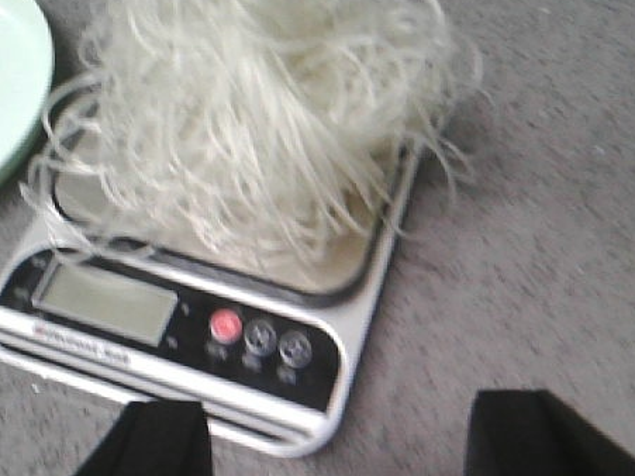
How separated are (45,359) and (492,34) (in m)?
0.279

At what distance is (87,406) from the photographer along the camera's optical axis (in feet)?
0.918

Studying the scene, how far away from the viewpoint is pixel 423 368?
28.7 centimetres

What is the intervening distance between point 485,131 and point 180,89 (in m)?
0.166

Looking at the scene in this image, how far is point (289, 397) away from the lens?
0.259 m

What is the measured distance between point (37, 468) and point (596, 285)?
244 millimetres

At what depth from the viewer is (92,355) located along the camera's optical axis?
0.268 m

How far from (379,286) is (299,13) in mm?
112

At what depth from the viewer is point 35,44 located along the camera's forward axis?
357 millimetres

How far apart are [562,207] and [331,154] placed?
13.8cm

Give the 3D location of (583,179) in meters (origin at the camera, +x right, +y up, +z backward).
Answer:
(0.128, 0.028, -0.334)

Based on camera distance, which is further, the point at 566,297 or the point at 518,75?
the point at 518,75

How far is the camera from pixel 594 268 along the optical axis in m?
0.311

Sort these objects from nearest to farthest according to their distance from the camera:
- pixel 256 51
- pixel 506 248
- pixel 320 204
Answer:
pixel 256 51
pixel 320 204
pixel 506 248

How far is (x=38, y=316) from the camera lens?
0.276 meters

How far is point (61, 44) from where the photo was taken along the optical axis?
1.233 feet

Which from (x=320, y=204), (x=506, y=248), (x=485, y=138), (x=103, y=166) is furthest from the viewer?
(x=485, y=138)

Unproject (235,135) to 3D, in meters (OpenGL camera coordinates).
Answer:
(-0.028, 0.035, -0.238)

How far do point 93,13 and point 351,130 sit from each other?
8.40 inches

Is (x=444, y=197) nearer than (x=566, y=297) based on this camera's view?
No

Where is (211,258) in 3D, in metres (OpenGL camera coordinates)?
(-0.042, -0.008, -0.274)

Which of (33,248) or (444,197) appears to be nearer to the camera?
(33,248)

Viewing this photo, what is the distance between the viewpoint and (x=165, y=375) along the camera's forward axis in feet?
0.867
